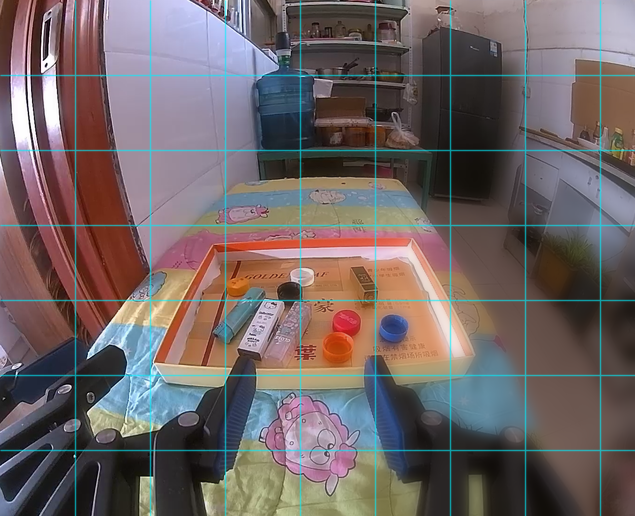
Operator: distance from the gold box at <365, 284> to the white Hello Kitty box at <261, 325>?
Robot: That's roughly 127 millimeters.
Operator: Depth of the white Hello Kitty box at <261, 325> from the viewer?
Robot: The camera is 291 millimeters from the white Hello Kitty box at <261, 325>.
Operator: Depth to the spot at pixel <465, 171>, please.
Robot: 2096 millimeters, roughly.
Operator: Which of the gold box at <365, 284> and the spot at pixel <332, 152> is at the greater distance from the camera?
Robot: My answer is the spot at pixel <332, 152>.
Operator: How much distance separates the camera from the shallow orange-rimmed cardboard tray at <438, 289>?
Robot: Looks like 316 millimeters.
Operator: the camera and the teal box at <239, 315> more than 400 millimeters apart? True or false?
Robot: false
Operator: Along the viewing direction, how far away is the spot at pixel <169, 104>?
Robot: I'd say 467 millimeters.
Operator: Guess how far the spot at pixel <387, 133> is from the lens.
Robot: It's about 1283 millimeters away.
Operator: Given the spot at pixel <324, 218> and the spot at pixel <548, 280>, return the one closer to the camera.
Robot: Looks like the spot at pixel <324, 218>.
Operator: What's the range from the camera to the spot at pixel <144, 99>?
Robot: That's 378 millimeters.
